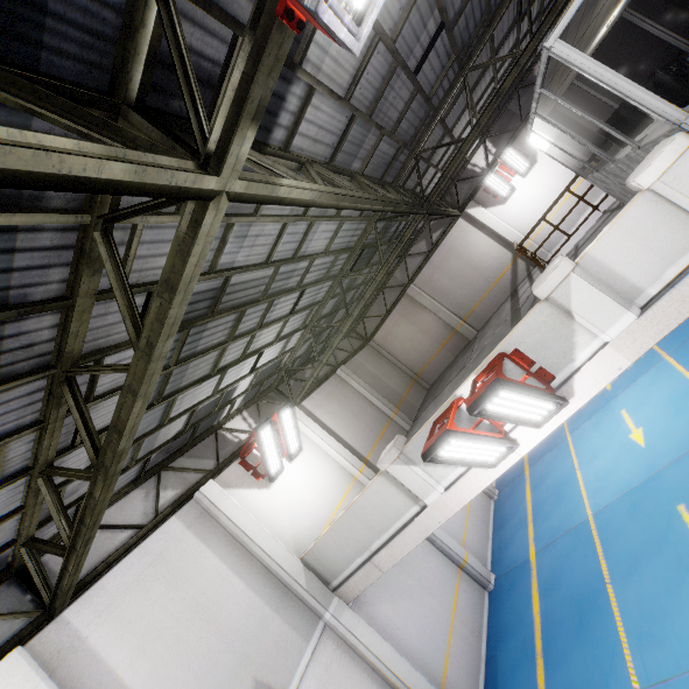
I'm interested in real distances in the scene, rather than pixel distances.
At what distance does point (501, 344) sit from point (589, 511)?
7.24 metres

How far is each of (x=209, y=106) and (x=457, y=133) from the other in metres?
10.3

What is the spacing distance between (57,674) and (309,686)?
4204mm

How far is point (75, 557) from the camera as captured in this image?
5.35 metres

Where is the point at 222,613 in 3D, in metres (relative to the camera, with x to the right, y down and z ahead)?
(-2.36, 5.20, 7.40)

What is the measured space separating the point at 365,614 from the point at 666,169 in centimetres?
999

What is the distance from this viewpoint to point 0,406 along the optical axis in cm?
397

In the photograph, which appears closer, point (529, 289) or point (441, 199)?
point (529, 289)

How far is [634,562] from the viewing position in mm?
7633

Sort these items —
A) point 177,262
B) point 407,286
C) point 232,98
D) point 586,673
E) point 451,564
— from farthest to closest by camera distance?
point 407,286, point 451,564, point 586,673, point 177,262, point 232,98

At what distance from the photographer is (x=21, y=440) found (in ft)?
15.0

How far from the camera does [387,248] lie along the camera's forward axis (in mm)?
13819

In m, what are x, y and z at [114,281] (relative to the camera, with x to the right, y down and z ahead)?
(-2.09, -0.58, 3.41)

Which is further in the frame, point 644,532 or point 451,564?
point 451,564

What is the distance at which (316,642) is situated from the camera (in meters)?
7.86

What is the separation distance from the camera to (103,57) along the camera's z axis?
2.61 meters

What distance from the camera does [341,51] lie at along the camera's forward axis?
4.59 metres

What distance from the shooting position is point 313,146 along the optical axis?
5.47 meters

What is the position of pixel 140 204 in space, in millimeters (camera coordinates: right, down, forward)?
(-1629, -1123, 2974)

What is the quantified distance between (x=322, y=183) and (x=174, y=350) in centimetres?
359

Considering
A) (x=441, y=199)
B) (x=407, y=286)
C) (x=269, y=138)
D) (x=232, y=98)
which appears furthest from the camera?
(x=407, y=286)

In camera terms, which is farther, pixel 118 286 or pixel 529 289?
pixel 529 289

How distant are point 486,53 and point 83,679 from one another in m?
14.6
